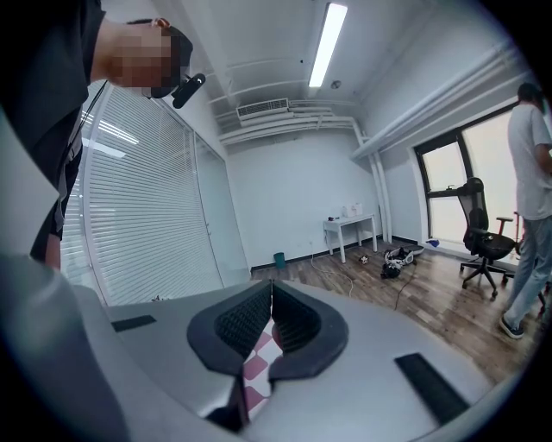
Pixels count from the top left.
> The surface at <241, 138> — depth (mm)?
2314 mm
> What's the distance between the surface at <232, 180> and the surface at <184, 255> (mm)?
2055 mm
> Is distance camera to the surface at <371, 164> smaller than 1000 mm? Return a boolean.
False
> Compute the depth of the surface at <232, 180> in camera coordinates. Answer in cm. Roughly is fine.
264 cm
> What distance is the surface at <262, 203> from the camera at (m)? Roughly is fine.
2.68 m
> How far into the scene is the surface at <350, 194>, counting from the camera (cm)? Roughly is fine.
270 cm
